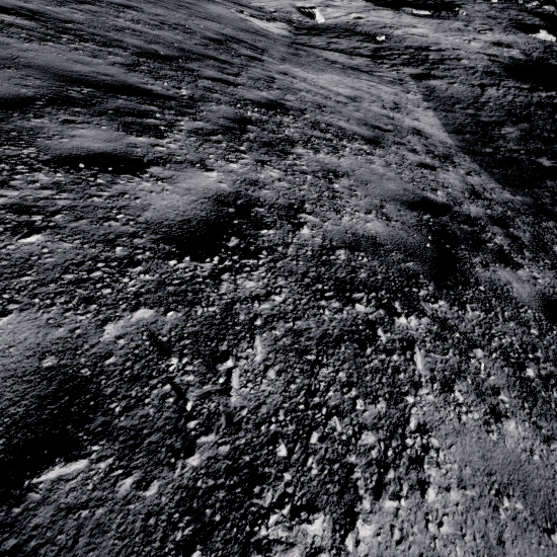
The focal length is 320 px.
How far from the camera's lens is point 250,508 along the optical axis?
1.04 meters

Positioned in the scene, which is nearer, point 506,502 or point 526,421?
point 506,502

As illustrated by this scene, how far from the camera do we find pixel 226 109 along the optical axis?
446cm

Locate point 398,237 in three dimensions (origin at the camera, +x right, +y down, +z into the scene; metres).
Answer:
(1.20, -0.41, 3.22)

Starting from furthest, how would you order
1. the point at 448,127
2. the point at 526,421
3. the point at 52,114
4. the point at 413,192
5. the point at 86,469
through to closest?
the point at 448,127, the point at 413,192, the point at 52,114, the point at 526,421, the point at 86,469

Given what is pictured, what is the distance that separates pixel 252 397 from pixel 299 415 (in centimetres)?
21

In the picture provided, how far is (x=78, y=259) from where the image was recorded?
1647mm

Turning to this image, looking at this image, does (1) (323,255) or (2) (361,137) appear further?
(2) (361,137)

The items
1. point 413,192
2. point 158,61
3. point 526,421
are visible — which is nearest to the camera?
point 526,421

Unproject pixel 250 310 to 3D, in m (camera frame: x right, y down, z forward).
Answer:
(-0.15, 0.17, 1.75)

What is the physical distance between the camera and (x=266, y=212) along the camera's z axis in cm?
267

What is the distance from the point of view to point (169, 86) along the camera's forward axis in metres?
4.49

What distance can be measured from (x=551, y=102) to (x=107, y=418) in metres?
22.3

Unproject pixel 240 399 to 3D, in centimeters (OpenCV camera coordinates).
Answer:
(-15, 50, 132)

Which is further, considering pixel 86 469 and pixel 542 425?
pixel 542 425

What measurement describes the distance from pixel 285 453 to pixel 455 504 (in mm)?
709

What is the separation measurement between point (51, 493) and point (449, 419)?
162cm

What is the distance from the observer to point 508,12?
35.5 meters

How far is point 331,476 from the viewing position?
1.19m

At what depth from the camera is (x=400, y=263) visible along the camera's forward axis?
109 inches

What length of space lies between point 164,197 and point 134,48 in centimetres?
491

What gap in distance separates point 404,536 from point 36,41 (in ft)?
20.0

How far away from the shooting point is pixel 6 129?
2395 millimetres
